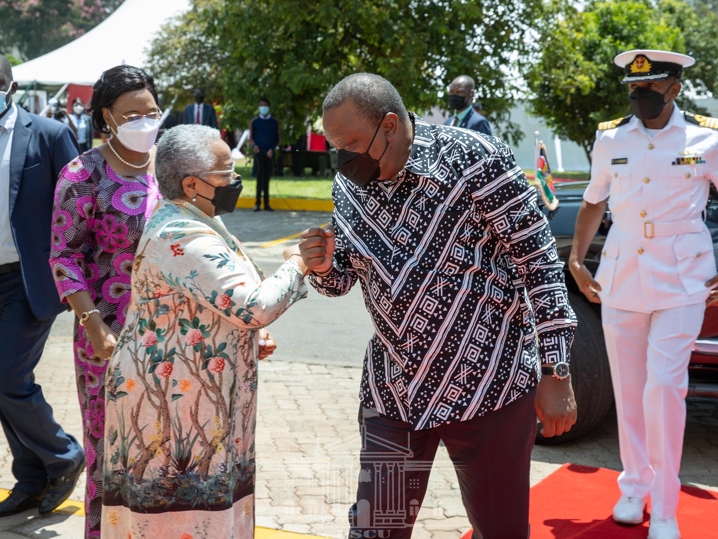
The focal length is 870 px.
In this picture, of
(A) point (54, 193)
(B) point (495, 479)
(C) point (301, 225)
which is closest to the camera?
(B) point (495, 479)

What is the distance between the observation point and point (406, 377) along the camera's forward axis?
2529 millimetres

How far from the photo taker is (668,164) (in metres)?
3.60

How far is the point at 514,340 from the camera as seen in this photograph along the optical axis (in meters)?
2.55

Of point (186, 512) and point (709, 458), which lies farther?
point (709, 458)

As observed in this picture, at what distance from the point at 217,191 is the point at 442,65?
11957mm

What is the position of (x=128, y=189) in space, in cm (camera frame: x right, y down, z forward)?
(-89, -31, 333)

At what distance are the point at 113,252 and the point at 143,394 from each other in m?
0.88

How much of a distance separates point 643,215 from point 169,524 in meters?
2.30

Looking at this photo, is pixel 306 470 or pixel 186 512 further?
pixel 306 470

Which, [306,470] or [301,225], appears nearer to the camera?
[306,470]

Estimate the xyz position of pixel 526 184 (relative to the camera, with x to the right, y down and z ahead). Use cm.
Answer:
(48, -25, 251)

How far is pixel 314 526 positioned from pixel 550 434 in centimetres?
170

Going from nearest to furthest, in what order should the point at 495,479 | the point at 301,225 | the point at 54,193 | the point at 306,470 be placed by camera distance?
the point at 495,479 → the point at 54,193 → the point at 306,470 → the point at 301,225

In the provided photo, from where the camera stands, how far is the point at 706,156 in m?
3.60

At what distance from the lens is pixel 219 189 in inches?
106

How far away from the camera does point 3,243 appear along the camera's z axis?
395cm

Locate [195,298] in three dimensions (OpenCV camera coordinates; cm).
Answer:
(-48, 9, 252)

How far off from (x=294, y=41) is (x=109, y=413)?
12804 mm

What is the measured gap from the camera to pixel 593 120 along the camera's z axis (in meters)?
21.9

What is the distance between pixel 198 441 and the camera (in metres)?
2.60

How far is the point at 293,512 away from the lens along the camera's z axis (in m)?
4.00

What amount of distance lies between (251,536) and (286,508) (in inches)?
50.1
